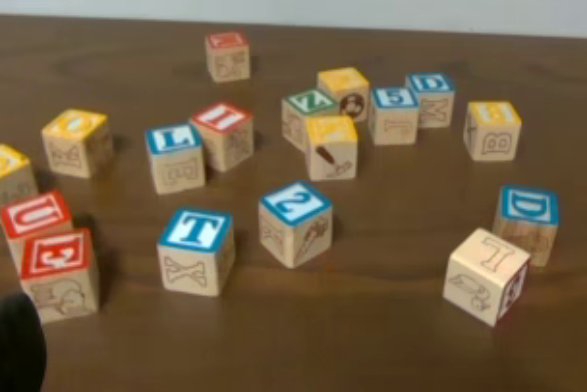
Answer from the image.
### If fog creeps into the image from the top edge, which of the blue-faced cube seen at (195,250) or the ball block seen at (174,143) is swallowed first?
the ball block

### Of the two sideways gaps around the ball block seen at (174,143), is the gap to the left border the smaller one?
yes

